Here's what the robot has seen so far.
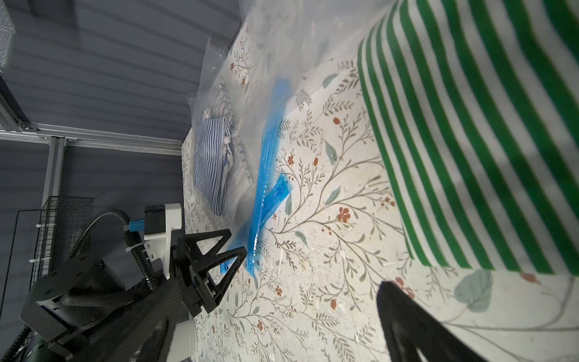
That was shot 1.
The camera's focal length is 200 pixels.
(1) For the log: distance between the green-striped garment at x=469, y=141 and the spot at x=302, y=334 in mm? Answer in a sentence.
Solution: The segment joining the green-striped garment at x=469, y=141 and the spot at x=302, y=334 has a length of 267 mm.
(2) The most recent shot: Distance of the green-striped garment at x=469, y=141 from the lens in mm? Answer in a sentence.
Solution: The distance between the lens and the green-striped garment at x=469, y=141 is 105 mm.
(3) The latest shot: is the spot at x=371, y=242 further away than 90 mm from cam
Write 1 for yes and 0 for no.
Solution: 1
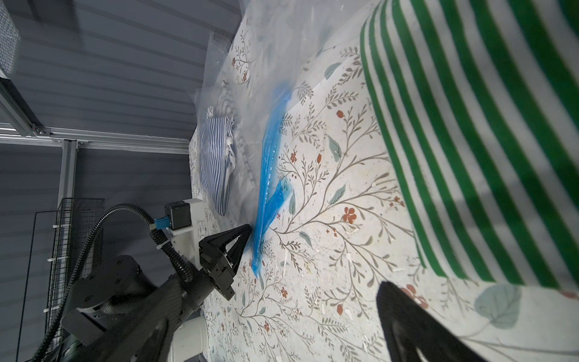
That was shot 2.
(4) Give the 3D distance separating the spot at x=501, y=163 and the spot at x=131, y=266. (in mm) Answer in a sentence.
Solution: Measured in 3D, the distance from the spot at x=501, y=163 to the spot at x=131, y=266 is 311 mm.
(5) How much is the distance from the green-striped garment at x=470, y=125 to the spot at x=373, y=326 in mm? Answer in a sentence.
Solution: The real-world distance between the green-striped garment at x=470, y=125 and the spot at x=373, y=326 is approximately 171 mm.
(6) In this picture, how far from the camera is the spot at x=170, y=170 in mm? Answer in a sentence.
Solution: In camera coordinates, the spot at x=170, y=170 has a depth of 844 mm.
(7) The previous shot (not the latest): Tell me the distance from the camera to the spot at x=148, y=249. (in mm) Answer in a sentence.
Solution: The z-distance from the camera to the spot at x=148, y=249 is 258 mm.
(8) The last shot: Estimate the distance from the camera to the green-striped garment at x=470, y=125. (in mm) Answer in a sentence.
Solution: The green-striped garment at x=470, y=125 appears at a camera distance of 93 mm.
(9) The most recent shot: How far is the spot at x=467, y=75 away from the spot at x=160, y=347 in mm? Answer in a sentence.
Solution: From the spot at x=467, y=75 to the spot at x=160, y=347 it is 170 mm.
